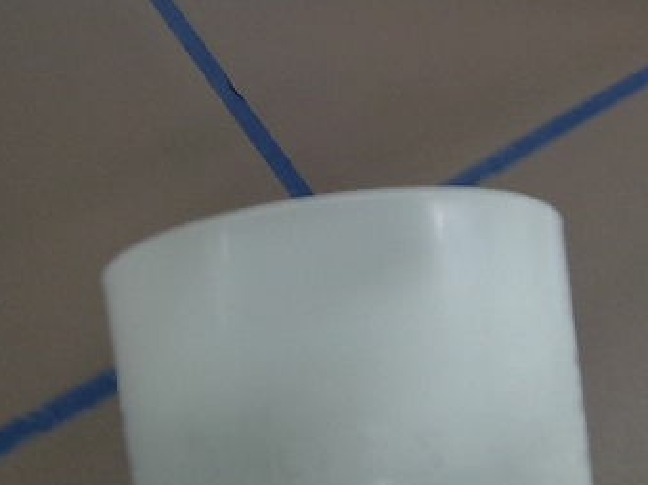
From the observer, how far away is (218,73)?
41.0 cm

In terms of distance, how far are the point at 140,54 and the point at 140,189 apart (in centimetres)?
7.2

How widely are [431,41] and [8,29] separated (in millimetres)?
209

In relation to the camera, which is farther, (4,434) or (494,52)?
(494,52)

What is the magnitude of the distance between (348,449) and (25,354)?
0.251 m

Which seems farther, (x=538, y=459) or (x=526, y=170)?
(x=526, y=170)

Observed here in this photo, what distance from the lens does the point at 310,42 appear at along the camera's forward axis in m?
0.433

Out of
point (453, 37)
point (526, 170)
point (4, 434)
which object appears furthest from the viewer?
point (453, 37)

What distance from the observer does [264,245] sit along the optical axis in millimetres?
111

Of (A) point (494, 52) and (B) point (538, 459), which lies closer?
(B) point (538, 459)

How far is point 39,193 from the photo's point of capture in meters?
0.359

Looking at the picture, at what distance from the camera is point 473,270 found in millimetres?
114

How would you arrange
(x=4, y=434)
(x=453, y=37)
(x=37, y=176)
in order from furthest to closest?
(x=453, y=37) > (x=37, y=176) > (x=4, y=434)

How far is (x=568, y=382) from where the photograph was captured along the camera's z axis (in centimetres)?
12.5

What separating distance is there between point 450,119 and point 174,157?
13.9 centimetres

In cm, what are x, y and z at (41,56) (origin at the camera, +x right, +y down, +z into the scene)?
(-12.7, -8.4, 38.8)

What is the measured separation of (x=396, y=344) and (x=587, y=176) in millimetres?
355

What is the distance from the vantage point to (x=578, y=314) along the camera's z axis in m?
0.402

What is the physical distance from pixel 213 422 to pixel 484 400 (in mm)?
34

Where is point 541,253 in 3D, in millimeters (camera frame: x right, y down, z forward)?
(30, 1, 124)

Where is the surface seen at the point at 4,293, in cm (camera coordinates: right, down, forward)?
(-12.2, 1.9, 33.7)

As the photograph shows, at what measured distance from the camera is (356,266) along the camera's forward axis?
0.109 metres

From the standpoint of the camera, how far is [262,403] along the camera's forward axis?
10.8 centimetres
